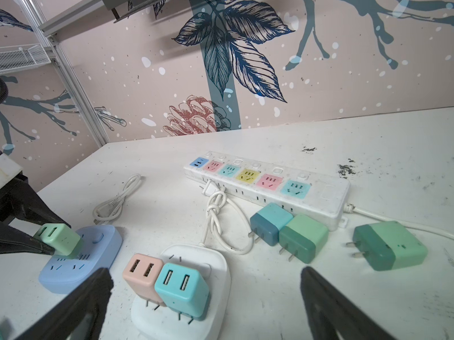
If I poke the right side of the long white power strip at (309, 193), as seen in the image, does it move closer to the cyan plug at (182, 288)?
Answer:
yes
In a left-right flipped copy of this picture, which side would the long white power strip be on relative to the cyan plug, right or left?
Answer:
left
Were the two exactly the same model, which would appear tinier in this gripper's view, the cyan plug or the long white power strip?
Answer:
the long white power strip
